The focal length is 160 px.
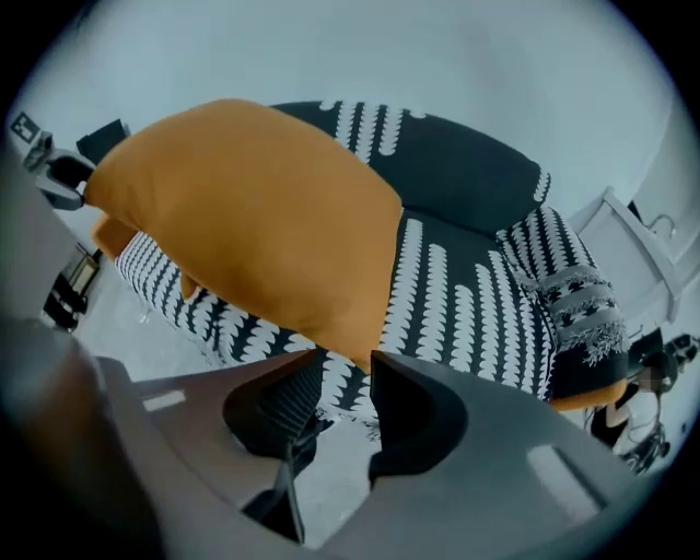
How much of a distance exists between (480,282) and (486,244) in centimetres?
19.5

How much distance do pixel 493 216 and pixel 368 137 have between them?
0.469 metres

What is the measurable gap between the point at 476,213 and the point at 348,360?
56.9 cm

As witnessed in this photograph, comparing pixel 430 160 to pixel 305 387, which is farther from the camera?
pixel 430 160

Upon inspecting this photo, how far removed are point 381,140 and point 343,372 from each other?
0.570 metres

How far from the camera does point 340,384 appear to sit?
227 mm

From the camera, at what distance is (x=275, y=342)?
0.247 metres

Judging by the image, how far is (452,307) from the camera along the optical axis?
0.293 meters

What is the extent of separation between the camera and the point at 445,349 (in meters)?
0.247

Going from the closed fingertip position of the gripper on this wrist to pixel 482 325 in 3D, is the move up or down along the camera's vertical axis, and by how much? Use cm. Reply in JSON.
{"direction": "down", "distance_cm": 4.4}

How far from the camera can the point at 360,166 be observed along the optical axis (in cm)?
28.3

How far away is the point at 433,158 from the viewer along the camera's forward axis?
0.383 metres

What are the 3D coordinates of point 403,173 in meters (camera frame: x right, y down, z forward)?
(0.158, -0.311, 0.433)

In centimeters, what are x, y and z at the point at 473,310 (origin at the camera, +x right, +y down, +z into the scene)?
(25.4, 6.8, 29.2)

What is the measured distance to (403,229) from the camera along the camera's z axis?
0.428m

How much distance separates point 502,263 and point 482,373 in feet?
1.127

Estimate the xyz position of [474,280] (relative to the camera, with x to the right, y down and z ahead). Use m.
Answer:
(0.294, 0.008, 0.338)

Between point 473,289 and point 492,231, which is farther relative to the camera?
point 492,231

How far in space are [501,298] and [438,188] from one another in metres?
0.355

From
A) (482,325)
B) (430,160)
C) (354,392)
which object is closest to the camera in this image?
(354,392)

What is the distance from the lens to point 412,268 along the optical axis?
0.346 meters

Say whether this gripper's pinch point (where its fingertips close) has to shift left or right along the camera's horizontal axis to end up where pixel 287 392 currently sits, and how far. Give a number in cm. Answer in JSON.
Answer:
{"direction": "left", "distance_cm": 2.2}

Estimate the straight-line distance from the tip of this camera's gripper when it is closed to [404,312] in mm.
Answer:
206

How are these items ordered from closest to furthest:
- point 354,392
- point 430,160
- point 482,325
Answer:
point 354,392, point 482,325, point 430,160

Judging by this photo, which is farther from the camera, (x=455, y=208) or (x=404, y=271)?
(x=455, y=208)

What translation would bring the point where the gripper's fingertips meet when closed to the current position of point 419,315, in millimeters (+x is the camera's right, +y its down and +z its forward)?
(132, 16, 175)

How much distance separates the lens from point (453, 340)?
0.255m
